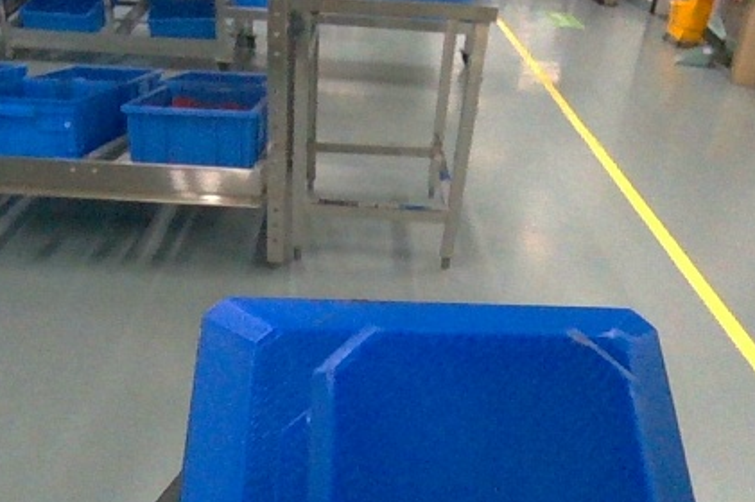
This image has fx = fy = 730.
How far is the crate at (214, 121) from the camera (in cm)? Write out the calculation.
True size ≈ 36.0 cm
Opposite edges: (128, 121), (264, 121)
Size in pixels = 264 - 128 = 136 px
Distance from the camera = focal length × true size / size in pixels = 730 × 36.0 / 136 = 193.2 cm
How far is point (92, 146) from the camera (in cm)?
207.6
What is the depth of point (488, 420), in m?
0.066
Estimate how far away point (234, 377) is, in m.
0.066
